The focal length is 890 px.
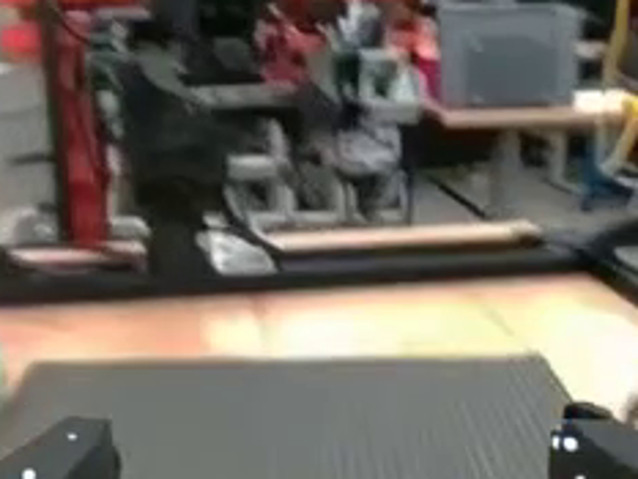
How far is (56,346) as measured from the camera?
64.0 centimetres

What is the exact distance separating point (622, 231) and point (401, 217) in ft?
5.279

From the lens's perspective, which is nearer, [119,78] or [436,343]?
[119,78]

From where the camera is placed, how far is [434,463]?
1.577ft

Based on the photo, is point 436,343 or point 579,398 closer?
point 579,398

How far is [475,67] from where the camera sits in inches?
92.36

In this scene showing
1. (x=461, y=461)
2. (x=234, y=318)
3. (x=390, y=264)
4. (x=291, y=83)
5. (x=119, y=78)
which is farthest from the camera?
(x=390, y=264)

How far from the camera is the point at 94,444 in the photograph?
9.0cm

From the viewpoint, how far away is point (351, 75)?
1.999 feet

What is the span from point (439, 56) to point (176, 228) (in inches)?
68.32

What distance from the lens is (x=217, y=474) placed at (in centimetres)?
46.5

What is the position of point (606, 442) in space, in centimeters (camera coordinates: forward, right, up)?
(9.4, 3.0, -2.1)

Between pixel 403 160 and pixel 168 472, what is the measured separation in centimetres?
197.2

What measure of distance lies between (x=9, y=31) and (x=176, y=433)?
2402 mm

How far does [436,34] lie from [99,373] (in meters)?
1.926

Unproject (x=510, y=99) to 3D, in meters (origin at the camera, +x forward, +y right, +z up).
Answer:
(2.357, 0.487, 0.356)

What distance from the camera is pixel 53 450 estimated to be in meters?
0.087

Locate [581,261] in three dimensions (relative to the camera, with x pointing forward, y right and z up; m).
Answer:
(0.797, 0.228, -0.020)

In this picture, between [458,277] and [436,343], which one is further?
[458,277]

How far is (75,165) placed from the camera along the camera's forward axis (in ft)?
8.159

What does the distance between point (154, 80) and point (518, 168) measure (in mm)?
2348

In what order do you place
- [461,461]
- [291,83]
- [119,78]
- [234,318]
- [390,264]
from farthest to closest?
[390,264], [234,318], [291,83], [119,78], [461,461]

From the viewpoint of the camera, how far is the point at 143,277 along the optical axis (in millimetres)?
735
